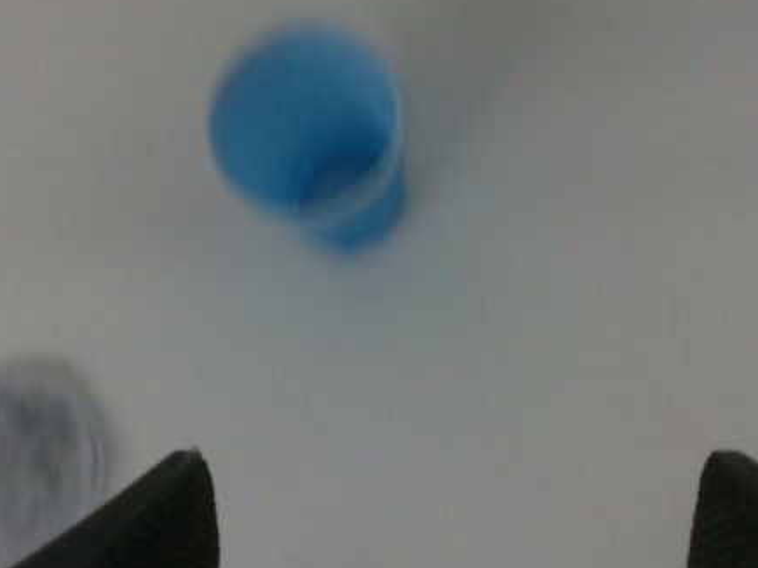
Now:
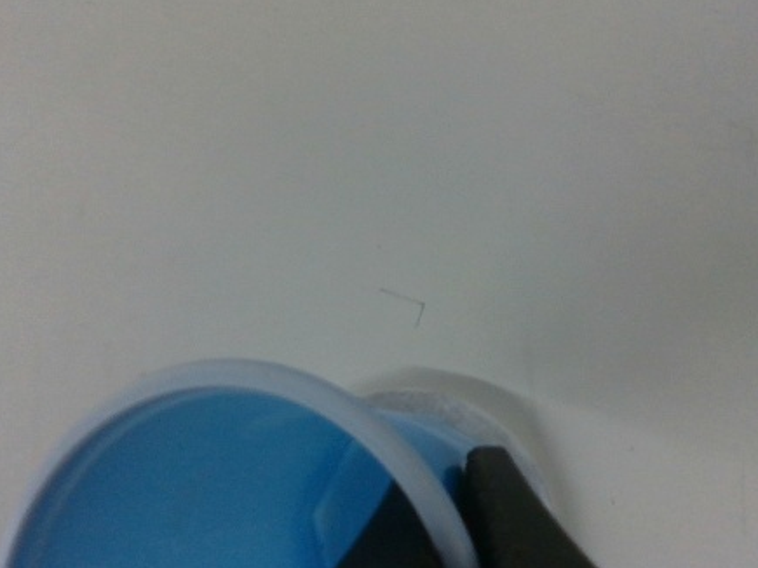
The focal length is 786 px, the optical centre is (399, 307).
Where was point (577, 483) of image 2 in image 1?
[88, 392]
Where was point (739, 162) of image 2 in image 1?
[137, 179]
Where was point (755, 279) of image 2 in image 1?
[160, 239]
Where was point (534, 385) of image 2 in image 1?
[52, 346]
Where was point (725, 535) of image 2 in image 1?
[176, 387]
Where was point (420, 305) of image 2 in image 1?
out of view
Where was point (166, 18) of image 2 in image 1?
out of view
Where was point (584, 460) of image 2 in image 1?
[89, 377]
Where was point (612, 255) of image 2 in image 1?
[80, 255]
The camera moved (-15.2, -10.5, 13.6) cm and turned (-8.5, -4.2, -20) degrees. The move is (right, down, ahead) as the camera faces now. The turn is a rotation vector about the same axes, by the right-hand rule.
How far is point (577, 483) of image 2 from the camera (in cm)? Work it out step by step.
In image 1: (88, 392)
Lens distortion: small
With the camera's turn undone = (88, 392) rotated by (8.5, 4.2, 20) degrees = (161, 177)
Shift in x = 161 - 577 = -416 px
Pixels from centre = 161 - 399 = -238 px
Depth = (focal length × move right - pixels from centre × move ahead) / shift = (786 × (-15.2) - (-238) × 13.6) / (-416) = (-11947.2 - (-3236.8)) / (-416) = -8710.4 / (-416) = 20.9 cm
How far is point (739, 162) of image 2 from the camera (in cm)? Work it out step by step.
In image 1: (137, 179)
Lens distortion: small
With the camera's turn undone = (137, 179) rotated by (8.5, 4.2, 20) degrees = (270, -14)
Shift in x = 270 - 739 = -469 px
Pixels from centre = 270 - 399 = -129 px
Depth = (focal length × move right - pixels from centre × move ahead) / shift = (786 × (-15.2) - (-129) × 13.6) / (-469) = (-11947.2 - (-1754.4)) / (-469) = -10192.8 / (-469) = 21.7 cm
